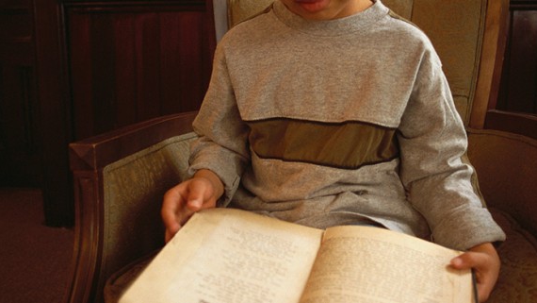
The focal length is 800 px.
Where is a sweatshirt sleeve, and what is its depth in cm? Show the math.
Pixel: (441, 164)
Opposite edges: (424, 53), (462, 247)
Apparent size = sqrt((462 - 424)**2 + (247 - 53)**2) = 198 px
True size ~ 28.8 cm
Distance from the camera = focal length * true size / apparent size = 800 * 28.8 / 198 = 116.4 cm
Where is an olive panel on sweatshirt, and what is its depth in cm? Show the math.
Pixel: (323, 143)
Opposite edges: (250, 137), (397, 146)
Apparent size = sqrt((397 - 250)**2 + (146 - 137)**2) = 147 px
True size ~ 21.9 cm
Distance from the camera = focal length * true size / apparent size = 800 * 21.9 / 147 = 119.2 cm
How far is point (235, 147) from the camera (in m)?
1.27
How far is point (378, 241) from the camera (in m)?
0.98
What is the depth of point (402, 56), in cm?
117.0
